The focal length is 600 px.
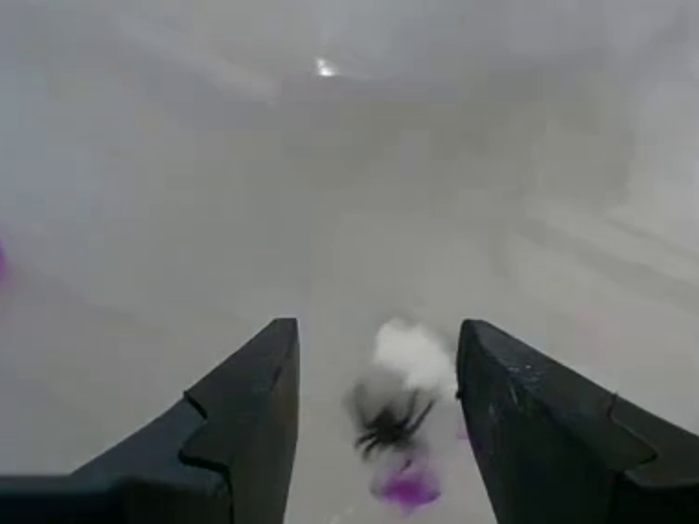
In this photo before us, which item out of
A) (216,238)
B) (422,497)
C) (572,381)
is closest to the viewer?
(572,381)

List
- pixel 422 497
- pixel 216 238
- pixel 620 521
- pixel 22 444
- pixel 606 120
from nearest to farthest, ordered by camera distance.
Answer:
1. pixel 620 521
2. pixel 606 120
3. pixel 216 238
4. pixel 422 497
5. pixel 22 444

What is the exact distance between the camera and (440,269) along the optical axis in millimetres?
186

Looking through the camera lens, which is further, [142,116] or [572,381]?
[142,116]

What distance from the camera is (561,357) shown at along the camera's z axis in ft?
0.626

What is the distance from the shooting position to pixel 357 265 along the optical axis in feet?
0.623

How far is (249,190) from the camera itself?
0.186 m

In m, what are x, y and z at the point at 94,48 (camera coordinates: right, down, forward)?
(-0.077, -0.064, 0.177)

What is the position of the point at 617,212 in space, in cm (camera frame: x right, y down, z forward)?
(7.7, -1.4, 17.2)

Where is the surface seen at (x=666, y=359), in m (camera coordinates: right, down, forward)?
(0.098, 0.030, 0.186)

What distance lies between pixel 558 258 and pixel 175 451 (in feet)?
0.472

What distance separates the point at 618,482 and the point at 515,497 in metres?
0.026

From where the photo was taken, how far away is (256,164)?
183mm

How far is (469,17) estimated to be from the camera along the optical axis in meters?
0.159

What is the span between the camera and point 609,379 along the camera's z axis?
191 mm

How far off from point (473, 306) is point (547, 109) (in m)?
0.063

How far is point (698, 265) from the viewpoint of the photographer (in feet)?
0.571

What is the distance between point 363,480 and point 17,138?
168 millimetres

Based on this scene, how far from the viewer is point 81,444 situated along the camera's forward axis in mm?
235

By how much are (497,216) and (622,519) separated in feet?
0.408

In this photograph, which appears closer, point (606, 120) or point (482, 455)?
point (482, 455)

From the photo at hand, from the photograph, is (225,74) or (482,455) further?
(225,74)
